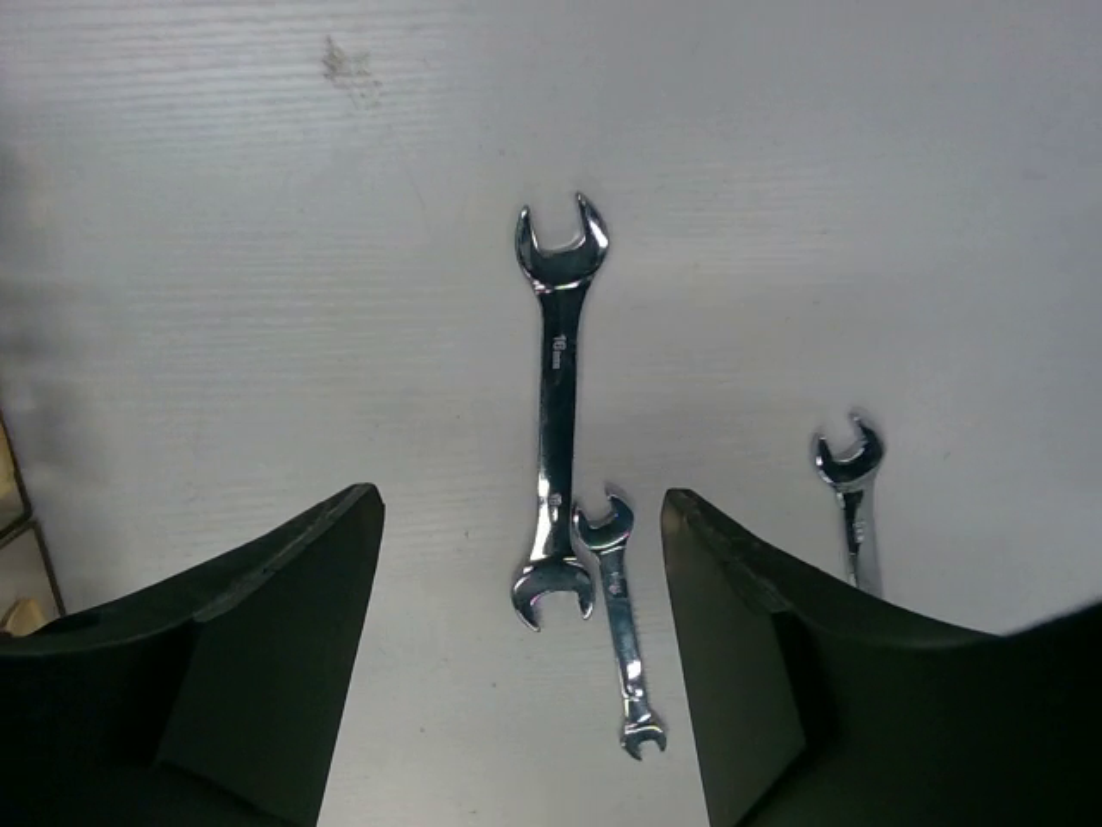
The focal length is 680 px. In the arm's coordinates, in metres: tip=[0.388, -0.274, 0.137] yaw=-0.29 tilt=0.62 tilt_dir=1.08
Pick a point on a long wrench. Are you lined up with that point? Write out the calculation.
Long wrench: pixel (555, 405)
Spot straight below the gripper: (489, 390)
Offset right in the picture ≈ 0.025 m
Offset up in the picture ≈ -0.006 m
Picture right, in the arm's axes = (cos(yaw), sin(yaw)) = (cos(-0.29), sin(-0.29)) = (0.958, -0.286)
Picture up, in the arm's axes = (-sin(yaw), cos(yaw)) = (0.286, 0.958)
Move = offset right * picture right + offset up * picture up = 0.025 * (0.958, -0.286) + (-0.006) * (0.286, 0.958) = (0.022, -0.013) m
Target = tip + move = (0.388, -0.274) + (0.022, -0.013) = (0.410, -0.287) m
Length of the move = sqrt(0.022^2 + (-0.013)^2) = 0.026 m
Lined up (within 0.02 m)? 0.026 >= 0.02, so no
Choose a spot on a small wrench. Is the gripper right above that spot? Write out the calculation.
Small wrench: pixel (620, 629)
Spot straight below the gripper: (489, 390)
Offset right in the picture ≈ 0.055 m
Offset up in the picture ≈ -0.108 m
Picture right, in the arm's axes = (cos(yaw), sin(yaw)) = (cos(-0.29), sin(-0.29)) = (0.958, -0.286)
Picture up, in the arm's axes = (-sin(yaw), cos(yaw)) = (0.286, 0.958)
Move = offset right * picture right + offset up * picture up = 0.055 * (0.958, -0.286) + (-0.108) * (0.286, 0.958) = (0.022, -0.119) m
Target = tip + move = (0.388, -0.274) + (0.022, -0.119) = (0.410, -0.393) m
Length of the move = sqrt(0.022^2 + (-0.119)^2) = 0.121 m
Lined up (within 0.02 m)? 0.121 >= 0.02, so no
